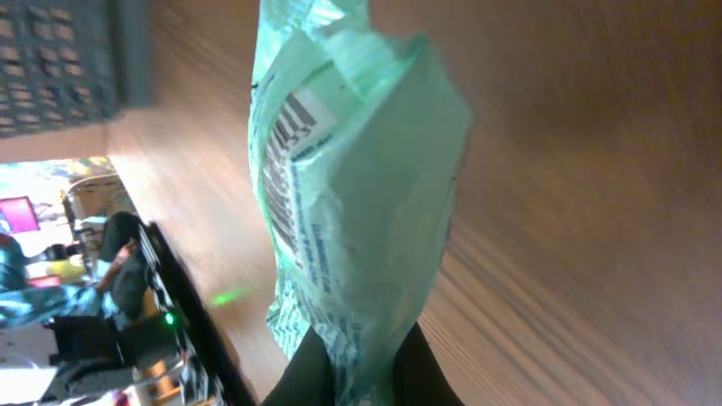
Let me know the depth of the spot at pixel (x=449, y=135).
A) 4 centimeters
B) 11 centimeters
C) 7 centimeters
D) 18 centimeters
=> C)
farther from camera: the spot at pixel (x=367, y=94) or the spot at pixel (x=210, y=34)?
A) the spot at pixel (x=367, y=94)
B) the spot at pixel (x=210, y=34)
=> B)
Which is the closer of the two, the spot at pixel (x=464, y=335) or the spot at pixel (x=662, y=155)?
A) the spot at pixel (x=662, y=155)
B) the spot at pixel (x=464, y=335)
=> A)
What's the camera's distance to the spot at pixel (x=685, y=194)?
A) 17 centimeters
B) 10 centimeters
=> B)
